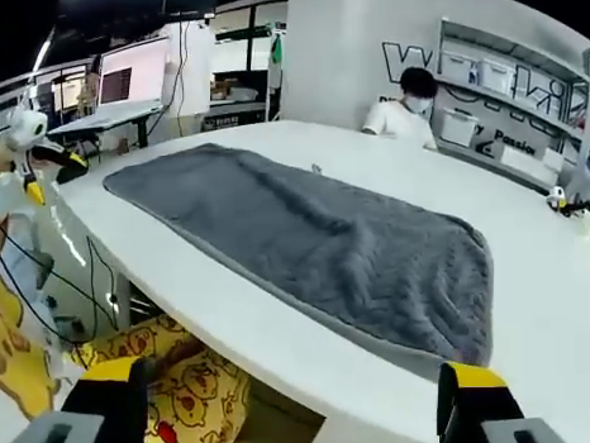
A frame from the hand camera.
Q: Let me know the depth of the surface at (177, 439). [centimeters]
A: 27.2 cm
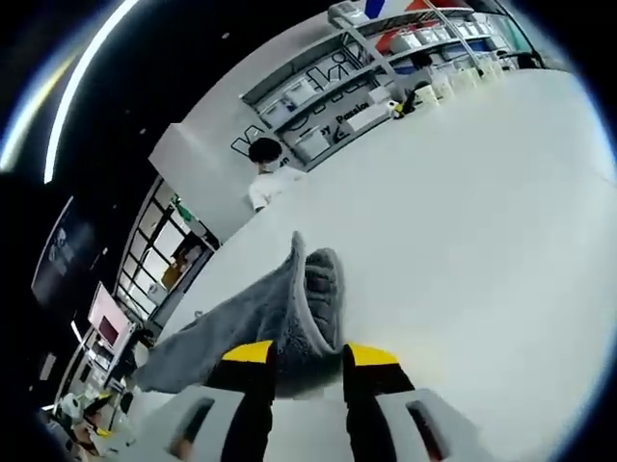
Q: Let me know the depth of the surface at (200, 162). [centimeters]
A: 275.2 cm
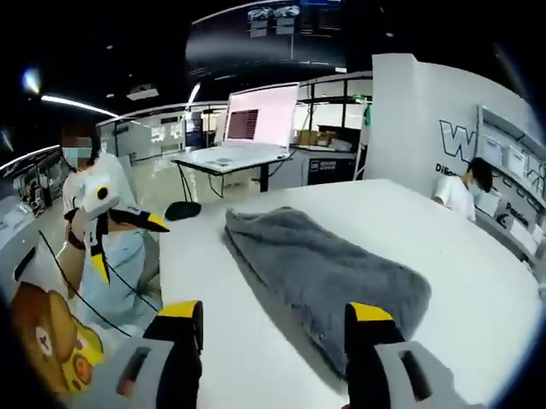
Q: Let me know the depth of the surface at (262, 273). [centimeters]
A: 23.6 cm
